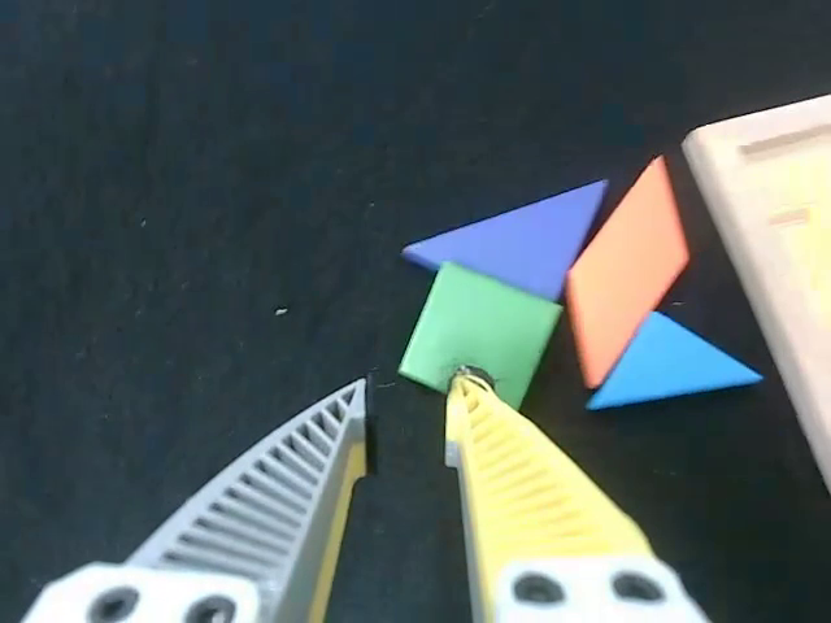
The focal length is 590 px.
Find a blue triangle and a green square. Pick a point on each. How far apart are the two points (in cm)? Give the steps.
Blue triangle: at (662, 367), depth: about 16.0 cm
Green square: at (482, 335), depth: about 15.9 cm
Offset in the image plane: about 5.0 cm
Depth offset = 16.0 - 15.9 = 0.1 cm
Straight-line distance = sqrt(offset in the image plane^2 + depth offset^2) = sqrt(5.0^2 + 0.1^2) = 5.0 cm
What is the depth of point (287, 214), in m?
0.19
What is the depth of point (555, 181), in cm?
18.5
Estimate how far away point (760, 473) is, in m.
0.16
